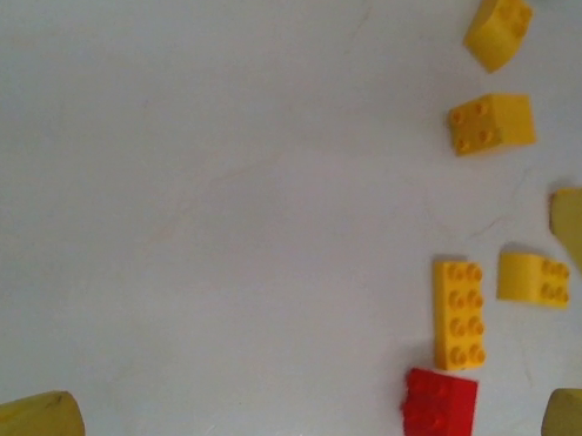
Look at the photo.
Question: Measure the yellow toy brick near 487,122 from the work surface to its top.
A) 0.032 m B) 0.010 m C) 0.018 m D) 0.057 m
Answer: A

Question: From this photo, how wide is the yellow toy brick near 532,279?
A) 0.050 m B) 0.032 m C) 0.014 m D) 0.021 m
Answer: B

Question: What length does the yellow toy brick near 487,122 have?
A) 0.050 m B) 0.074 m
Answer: A

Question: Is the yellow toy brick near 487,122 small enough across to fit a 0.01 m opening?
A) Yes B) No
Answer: B

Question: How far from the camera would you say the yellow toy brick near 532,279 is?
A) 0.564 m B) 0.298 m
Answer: B

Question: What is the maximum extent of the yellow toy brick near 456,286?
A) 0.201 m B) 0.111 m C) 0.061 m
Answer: C

